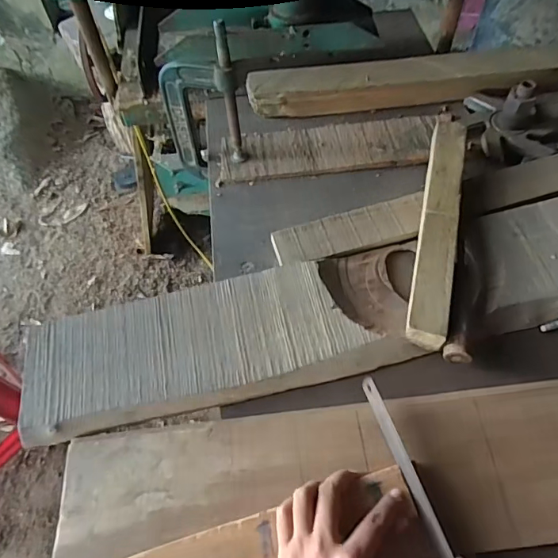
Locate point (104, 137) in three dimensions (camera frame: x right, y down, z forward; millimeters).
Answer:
(-721, -584, 1896)

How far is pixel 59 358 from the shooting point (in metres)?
0.478

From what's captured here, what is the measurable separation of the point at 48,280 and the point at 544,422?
4.884 feet

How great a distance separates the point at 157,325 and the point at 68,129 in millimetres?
1761

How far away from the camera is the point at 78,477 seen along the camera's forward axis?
1.386 ft

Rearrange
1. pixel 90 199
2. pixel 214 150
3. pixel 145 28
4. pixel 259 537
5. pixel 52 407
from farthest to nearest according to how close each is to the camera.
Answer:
1. pixel 90 199
2. pixel 145 28
3. pixel 214 150
4. pixel 52 407
5. pixel 259 537

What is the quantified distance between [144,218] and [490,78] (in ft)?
3.324

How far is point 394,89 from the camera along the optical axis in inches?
26.61

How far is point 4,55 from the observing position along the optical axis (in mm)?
1827

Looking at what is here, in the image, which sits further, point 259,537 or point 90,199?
point 90,199

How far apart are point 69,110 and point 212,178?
165.5 centimetres

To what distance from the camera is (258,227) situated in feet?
1.909

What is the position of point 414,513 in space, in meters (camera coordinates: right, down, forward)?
(0.114, 0.196, 0.384)

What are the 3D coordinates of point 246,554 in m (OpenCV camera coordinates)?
(-0.027, 0.226, 0.377)

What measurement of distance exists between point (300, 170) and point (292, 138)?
0.064 meters

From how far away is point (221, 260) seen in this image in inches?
21.98

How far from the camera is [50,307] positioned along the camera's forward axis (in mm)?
1465

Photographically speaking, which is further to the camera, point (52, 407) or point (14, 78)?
point (14, 78)

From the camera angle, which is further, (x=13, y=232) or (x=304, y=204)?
(x=13, y=232)

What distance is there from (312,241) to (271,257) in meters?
0.053

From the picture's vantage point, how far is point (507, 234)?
53.7 cm

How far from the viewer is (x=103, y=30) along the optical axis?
826 mm

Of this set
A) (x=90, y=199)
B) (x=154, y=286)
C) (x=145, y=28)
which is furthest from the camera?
(x=90, y=199)
